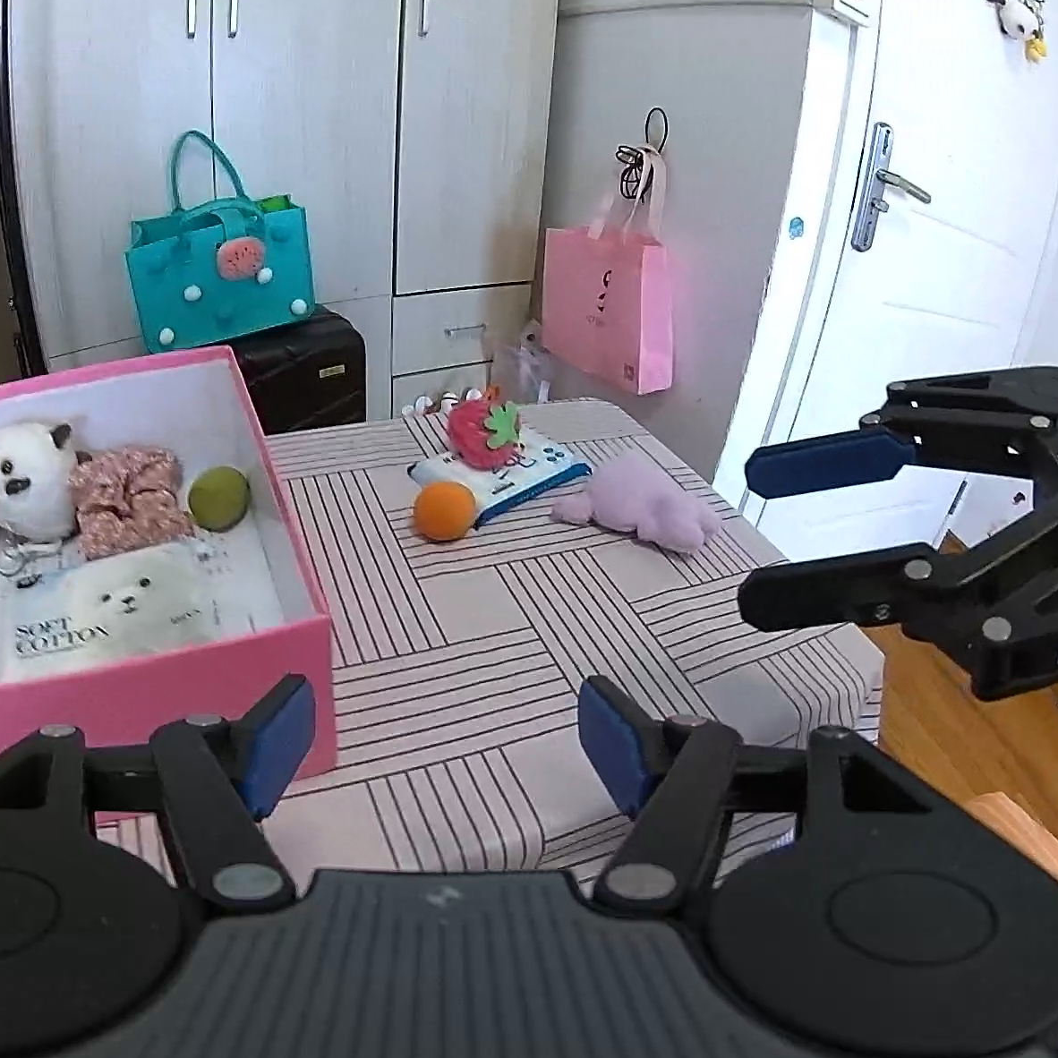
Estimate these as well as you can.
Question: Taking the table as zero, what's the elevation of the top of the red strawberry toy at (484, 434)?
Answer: 0.048 m

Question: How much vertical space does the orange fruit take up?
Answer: 0.033 m

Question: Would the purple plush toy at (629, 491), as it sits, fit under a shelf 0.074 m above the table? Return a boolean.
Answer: true

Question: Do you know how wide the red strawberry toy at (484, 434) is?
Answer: 0.055 m

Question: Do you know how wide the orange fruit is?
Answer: 0.043 m

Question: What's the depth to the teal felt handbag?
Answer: 0.934 m

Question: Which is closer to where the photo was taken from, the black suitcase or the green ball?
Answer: the green ball

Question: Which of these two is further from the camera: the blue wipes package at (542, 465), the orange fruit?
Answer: the blue wipes package

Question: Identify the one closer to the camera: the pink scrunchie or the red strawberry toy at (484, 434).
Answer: the pink scrunchie

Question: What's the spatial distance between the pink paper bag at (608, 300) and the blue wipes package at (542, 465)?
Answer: 0.711 m

